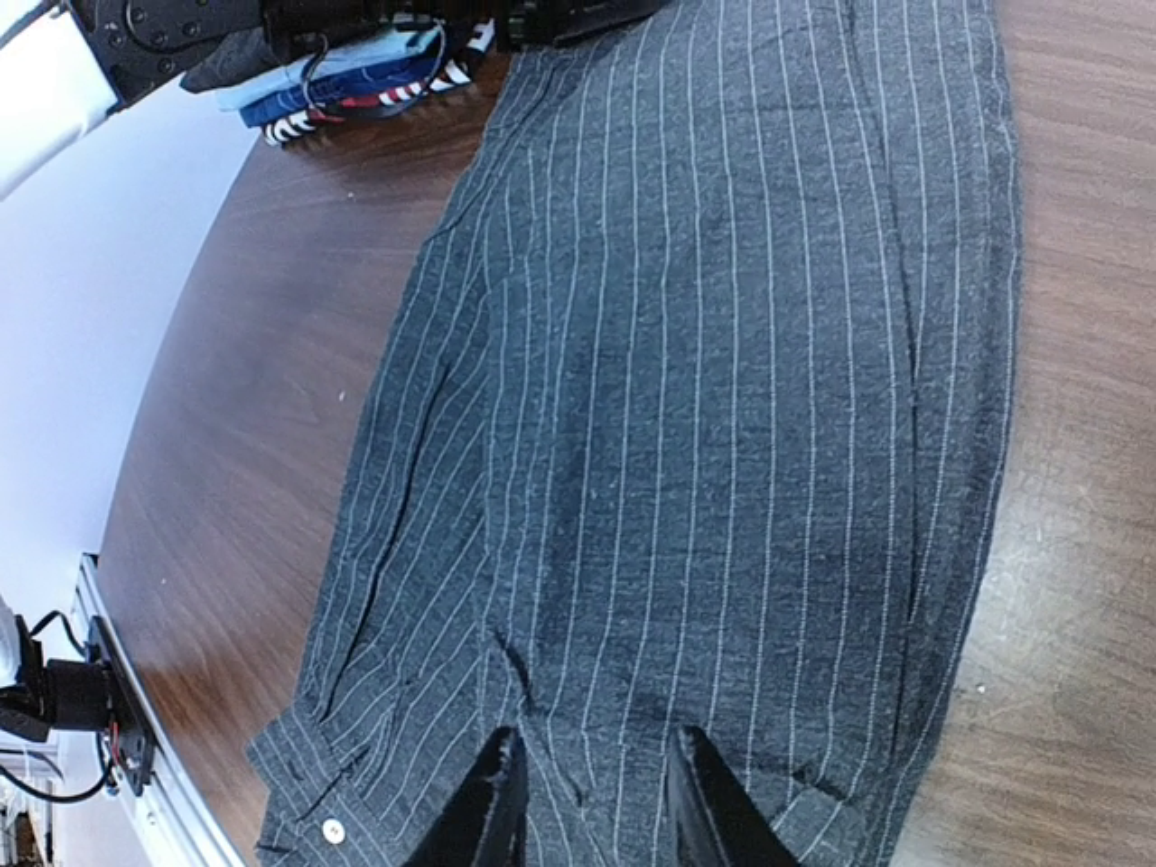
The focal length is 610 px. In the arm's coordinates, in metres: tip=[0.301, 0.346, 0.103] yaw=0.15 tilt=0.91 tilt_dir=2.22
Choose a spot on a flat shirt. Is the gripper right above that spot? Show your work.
Flat shirt: at (723, 362)
Spot straight below the gripper: (743, 708)
Gap right in the picture ≈ 0.002 m
Gap up in the picture ≈ 0.102 m
Picture right, in the arm's axes = (cos(yaw), sin(yaw)) = (cos(0.15), sin(0.15)) = (0.989, 0.149)
Picture up, in the arm's axes = (-sin(yaw), cos(yaw)) = (-0.149, 0.989)
Move = gap right · picture right + gap up · picture up = 0.002 · (0.989, 0.149) + 0.102 · (-0.149, 0.989) = (-0.013, 0.101) m
Goal = tip + move = (0.301, 0.346) + (-0.013, 0.101) = (0.288, 0.447) m
Distance to move = √((-0.013)² + 0.101²) = 0.102 m
Lined up (within 0.02 m)? 0.102 ≥ 0.02, so no
